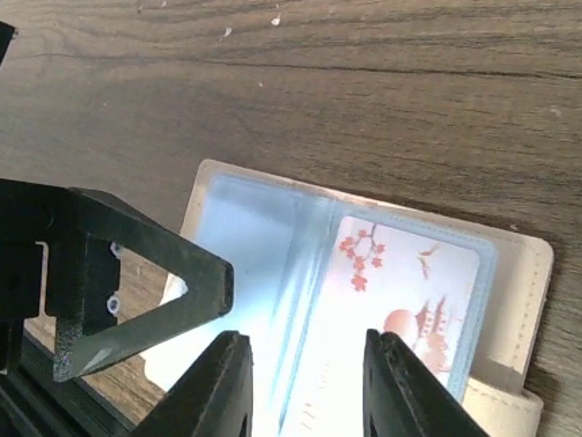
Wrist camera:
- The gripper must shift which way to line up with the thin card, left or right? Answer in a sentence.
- To line up with the thin card, the gripper must shift right.
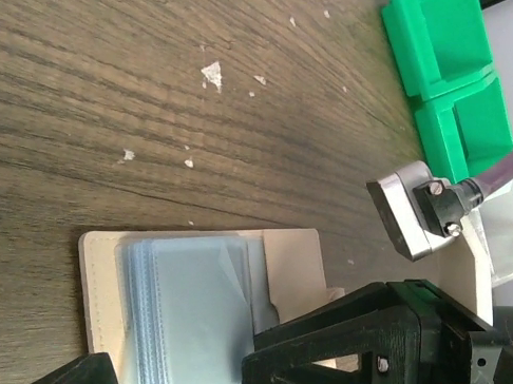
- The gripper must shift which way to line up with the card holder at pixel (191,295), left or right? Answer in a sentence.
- To line up with the card holder, the gripper must shift left.
